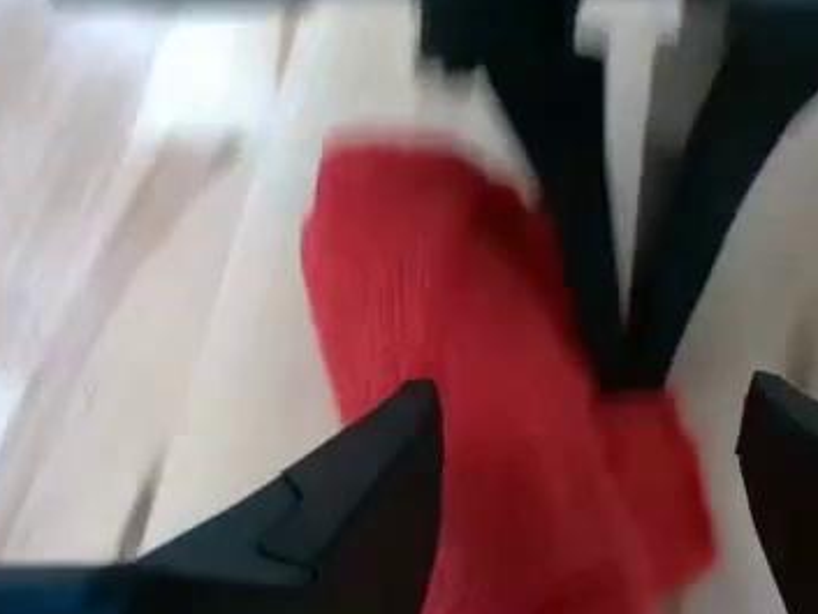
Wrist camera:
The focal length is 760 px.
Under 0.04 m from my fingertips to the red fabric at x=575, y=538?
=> Yes.
